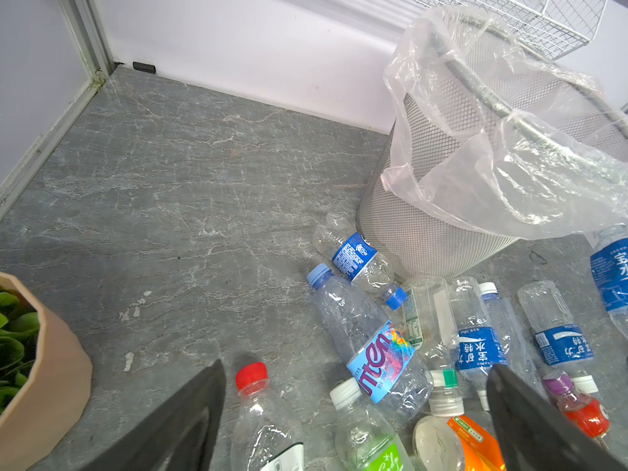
1. If I crop the image to keep only what lies right of the gripper, will the orange label located at [473, 435] still be in the crop?
yes
2. In a vertically flipped version of this photo, is the orange label located at [473, 435] on the right or left?
right
